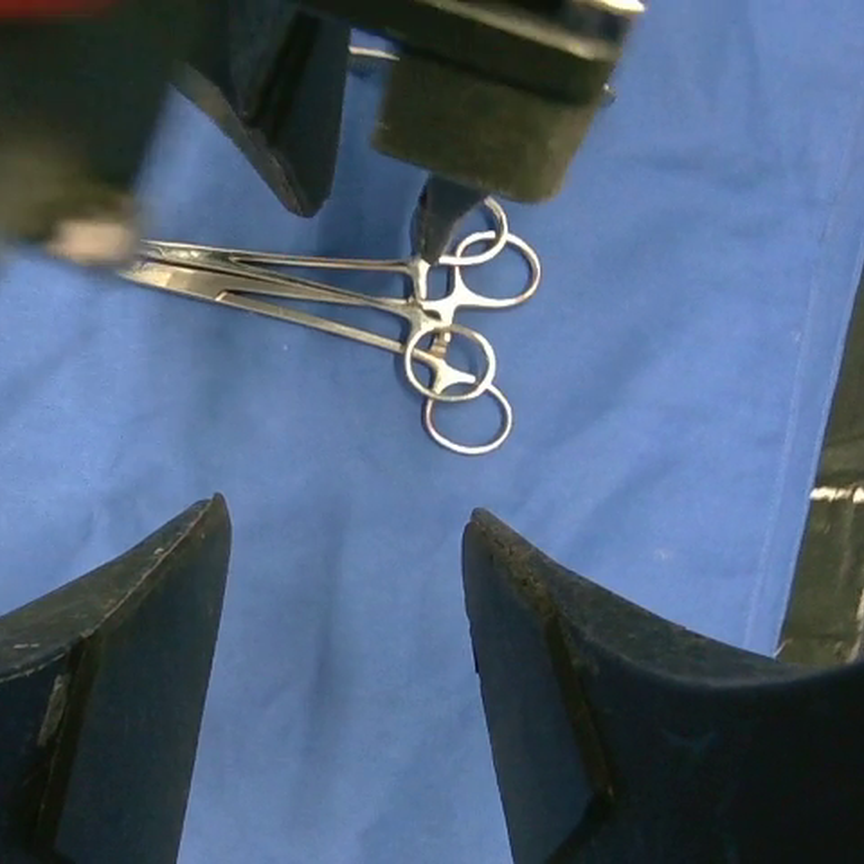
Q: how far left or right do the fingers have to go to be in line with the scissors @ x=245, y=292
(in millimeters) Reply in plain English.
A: 30 mm left, roughly.
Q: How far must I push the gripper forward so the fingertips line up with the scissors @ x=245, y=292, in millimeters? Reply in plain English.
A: The scissors @ x=245, y=292 is 88 mm ahead.
